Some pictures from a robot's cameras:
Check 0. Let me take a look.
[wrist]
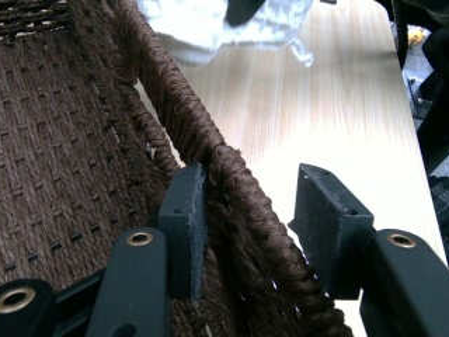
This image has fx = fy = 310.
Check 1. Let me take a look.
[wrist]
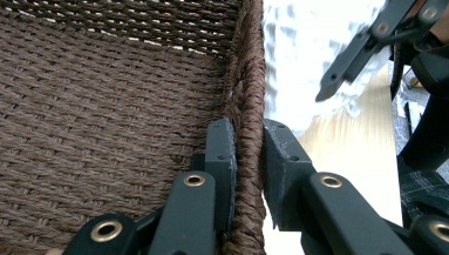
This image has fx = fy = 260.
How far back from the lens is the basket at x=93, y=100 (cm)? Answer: 24.3 cm
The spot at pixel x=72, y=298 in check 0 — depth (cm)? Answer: 6.1 cm
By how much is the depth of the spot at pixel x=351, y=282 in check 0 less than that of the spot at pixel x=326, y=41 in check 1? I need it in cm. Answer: 5.5 cm
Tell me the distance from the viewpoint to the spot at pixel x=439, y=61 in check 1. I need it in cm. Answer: 34.5 cm
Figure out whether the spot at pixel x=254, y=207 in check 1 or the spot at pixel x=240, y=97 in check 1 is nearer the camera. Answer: the spot at pixel x=254, y=207 in check 1
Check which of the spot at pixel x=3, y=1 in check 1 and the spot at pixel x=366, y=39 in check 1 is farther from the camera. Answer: the spot at pixel x=3, y=1 in check 1
